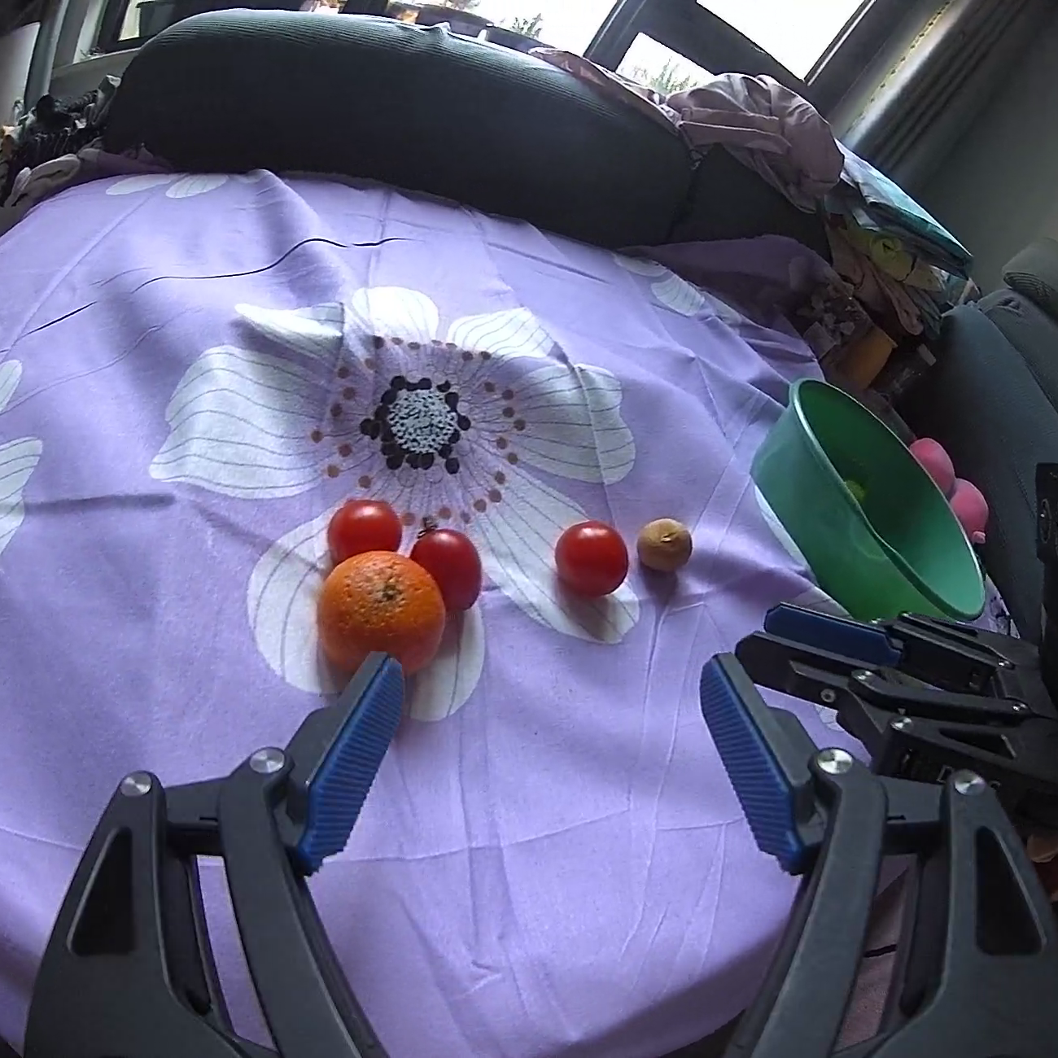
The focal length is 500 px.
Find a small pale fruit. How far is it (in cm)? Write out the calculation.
Location: (664, 545)
Edge pixels: (664, 518), (664, 571)
Span in pixels = 571 − 518 = 53 px
Actual span ≈ 2.5 cm
Distance = focal length × actual span / span in pixels = 500 × 2.5 / 53 = 23.6 cm
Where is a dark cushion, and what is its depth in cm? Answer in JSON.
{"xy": [487, 126], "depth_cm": 41.4}
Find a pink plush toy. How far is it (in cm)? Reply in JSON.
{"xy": [967, 501], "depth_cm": 53.0}
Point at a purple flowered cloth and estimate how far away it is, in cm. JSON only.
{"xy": [153, 391], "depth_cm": 15.5}
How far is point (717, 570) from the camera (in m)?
0.246
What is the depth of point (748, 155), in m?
0.529
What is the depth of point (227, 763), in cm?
10.1
